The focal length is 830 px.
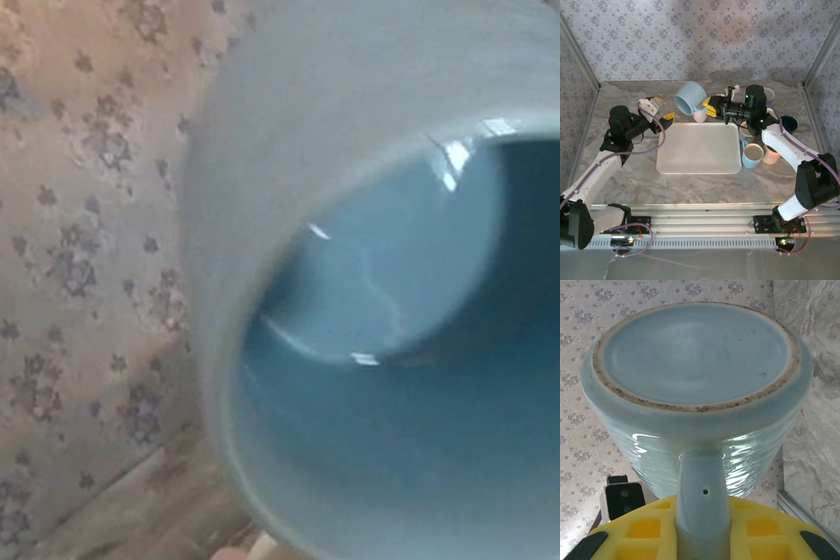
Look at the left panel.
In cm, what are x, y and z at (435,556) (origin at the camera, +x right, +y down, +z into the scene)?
(2.9, 5.1, 14.8)

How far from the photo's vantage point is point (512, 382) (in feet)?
0.595

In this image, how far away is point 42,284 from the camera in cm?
53.8

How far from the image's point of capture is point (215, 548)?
1.684ft

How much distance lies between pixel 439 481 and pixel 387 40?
0.087m

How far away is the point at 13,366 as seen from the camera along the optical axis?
0.533m

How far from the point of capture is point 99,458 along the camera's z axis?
23.14 inches

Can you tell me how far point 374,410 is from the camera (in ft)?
0.603

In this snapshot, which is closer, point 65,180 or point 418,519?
point 418,519

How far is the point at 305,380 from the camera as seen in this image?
184 mm

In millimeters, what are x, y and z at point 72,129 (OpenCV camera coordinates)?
(-131, -95, 535)

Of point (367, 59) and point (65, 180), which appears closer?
point (367, 59)

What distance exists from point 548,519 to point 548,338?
0.151 ft

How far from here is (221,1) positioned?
59.7 cm

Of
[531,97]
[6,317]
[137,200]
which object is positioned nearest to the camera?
[531,97]

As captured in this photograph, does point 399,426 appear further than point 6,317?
No

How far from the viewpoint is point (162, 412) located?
0.620 metres

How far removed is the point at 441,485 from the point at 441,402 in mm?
26

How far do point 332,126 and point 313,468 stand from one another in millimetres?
71

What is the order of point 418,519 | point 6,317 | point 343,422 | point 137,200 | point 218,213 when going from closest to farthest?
point 218,213 < point 418,519 < point 343,422 < point 6,317 < point 137,200

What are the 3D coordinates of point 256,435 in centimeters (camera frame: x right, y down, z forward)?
(-0.4, 2.8, 14.5)

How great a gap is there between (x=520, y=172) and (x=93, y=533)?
1.505 ft

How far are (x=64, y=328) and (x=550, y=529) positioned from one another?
1.475 feet
